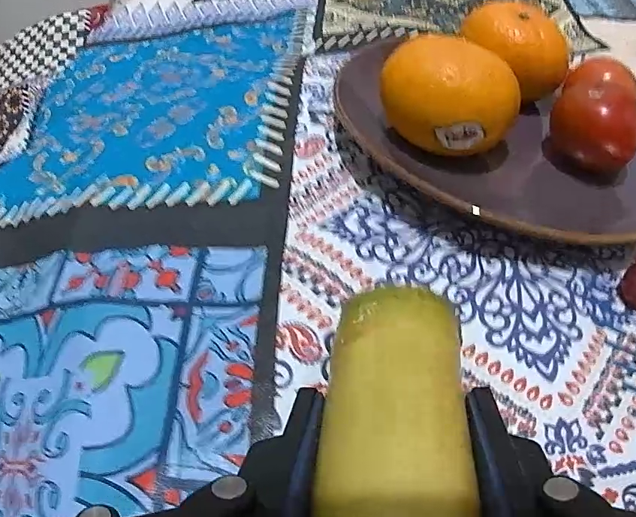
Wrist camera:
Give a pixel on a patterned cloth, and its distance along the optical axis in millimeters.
x=125, y=129, 245 mm
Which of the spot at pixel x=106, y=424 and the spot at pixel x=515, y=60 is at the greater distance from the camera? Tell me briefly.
The more distant is the spot at pixel x=515, y=60.
